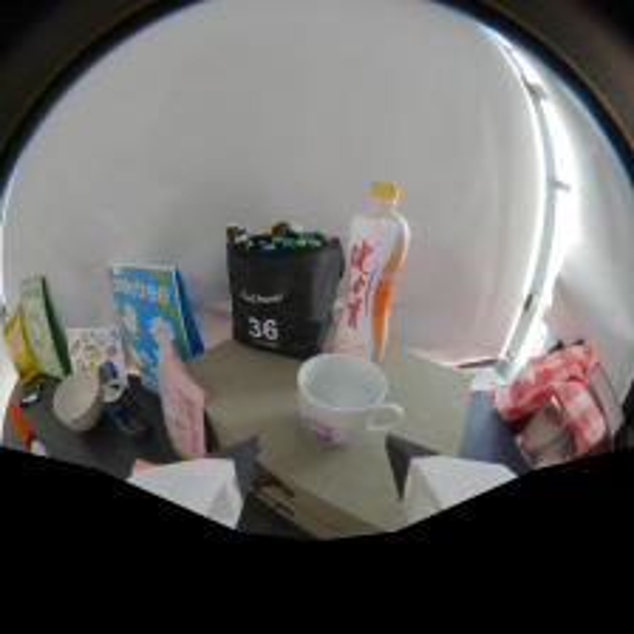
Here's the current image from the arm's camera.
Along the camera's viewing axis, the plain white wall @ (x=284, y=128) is 30.3 centimeters out.
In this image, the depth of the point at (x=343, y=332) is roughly 29.8 centimeters.
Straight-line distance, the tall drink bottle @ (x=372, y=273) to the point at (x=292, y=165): 23.2 centimeters.
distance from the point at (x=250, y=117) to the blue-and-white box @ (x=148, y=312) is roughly 35.1 centimeters
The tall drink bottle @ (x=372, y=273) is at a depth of 25.4 centimeters.
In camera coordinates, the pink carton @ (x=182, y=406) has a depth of 27.0 centimeters.
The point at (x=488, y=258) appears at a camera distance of 47.5 centimeters.
